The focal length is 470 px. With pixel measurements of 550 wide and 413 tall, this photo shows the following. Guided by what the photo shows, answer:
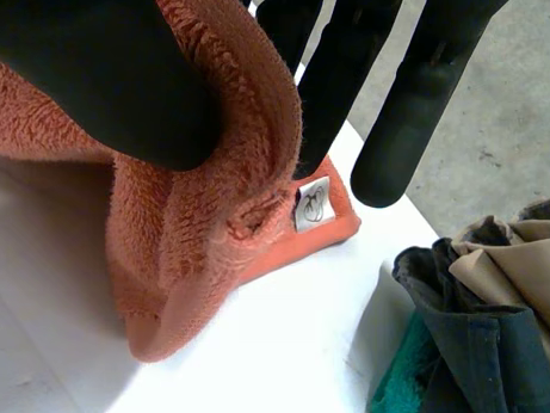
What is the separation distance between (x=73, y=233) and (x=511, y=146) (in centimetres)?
54.5

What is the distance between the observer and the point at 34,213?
0.587 ft

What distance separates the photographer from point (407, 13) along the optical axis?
581 mm

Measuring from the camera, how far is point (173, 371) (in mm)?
190

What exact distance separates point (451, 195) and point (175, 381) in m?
0.519

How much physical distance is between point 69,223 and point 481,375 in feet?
0.633

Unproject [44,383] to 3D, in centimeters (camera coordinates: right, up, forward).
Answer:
(-7.6, -5.8, 15.0)

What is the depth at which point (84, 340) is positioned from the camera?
0.168 metres

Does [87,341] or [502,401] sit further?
[502,401]

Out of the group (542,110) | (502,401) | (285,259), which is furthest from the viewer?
(542,110)

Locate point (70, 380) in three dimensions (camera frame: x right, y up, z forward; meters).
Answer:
(-0.070, -0.059, 0.156)

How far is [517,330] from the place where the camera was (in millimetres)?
212

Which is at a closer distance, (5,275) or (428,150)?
(5,275)

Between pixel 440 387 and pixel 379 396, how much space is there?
37 mm

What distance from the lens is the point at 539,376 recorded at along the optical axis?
213 mm

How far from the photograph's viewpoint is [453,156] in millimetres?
611

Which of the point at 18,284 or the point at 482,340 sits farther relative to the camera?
the point at 482,340

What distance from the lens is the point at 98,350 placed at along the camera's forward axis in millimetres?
170

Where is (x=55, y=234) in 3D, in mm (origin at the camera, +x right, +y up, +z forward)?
(-88, -11, 182)

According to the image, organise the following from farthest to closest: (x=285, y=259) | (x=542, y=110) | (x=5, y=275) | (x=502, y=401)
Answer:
(x=542, y=110) → (x=285, y=259) → (x=502, y=401) → (x=5, y=275)

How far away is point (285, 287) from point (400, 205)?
342 millimetres

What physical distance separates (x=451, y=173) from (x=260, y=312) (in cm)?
44.3

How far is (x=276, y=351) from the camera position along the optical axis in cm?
24.5
